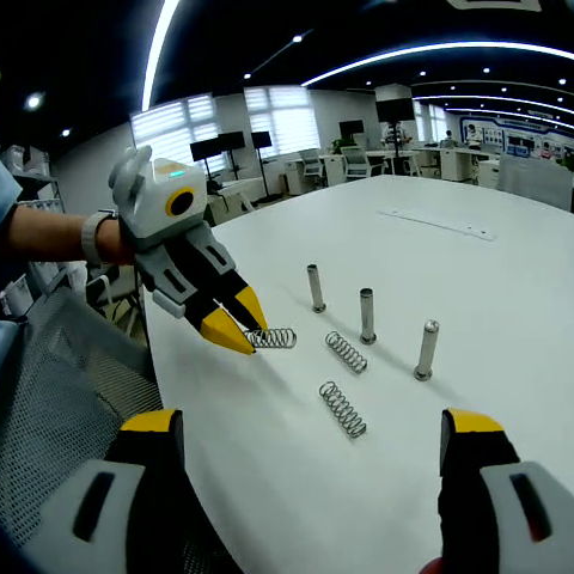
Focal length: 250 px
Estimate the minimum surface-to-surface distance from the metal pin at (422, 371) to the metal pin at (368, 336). About 0.06 m.
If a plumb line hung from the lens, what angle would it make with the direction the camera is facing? About 60°.
